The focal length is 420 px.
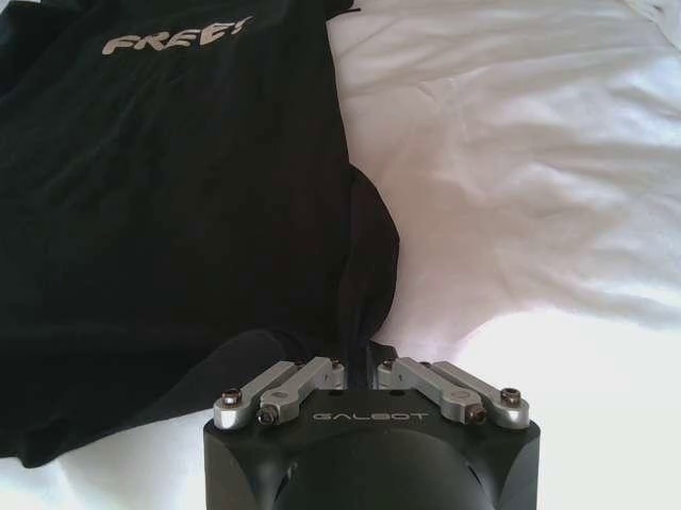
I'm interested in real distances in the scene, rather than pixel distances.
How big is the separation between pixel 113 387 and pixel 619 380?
0.905ft

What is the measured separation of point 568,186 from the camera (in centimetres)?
27.4

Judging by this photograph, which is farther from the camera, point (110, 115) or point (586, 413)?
point (110, 115)

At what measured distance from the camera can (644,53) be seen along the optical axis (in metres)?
0.34

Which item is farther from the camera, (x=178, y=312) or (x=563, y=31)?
(x=563, y=31)

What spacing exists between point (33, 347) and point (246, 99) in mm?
247

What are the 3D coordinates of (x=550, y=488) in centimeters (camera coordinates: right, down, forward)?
(10.5, 11.3, 20.2)

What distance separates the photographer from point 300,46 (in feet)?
1.34

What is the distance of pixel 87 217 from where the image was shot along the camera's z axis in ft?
0.99

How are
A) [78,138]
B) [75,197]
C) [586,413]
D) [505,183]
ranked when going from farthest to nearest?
[78,138]
[75,197]
[505,183]
[586,413]

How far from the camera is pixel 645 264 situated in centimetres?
23.8

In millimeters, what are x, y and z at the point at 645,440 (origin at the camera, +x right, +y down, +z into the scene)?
(155, 91, 206)

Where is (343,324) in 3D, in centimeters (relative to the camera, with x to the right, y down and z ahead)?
(0.4, 3.7, 23.0)

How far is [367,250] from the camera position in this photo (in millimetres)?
256

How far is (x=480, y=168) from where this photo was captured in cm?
29.8

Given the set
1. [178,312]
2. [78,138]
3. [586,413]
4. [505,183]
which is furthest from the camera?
[78,138]

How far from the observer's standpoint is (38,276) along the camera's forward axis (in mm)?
275

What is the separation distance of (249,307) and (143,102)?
0.25 metres

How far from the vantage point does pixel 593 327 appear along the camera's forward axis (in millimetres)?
219

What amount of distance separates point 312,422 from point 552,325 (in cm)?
15.7

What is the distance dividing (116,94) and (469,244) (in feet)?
1.18

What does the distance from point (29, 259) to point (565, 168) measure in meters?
0.38

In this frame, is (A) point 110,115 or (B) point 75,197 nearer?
(B) point 75,197
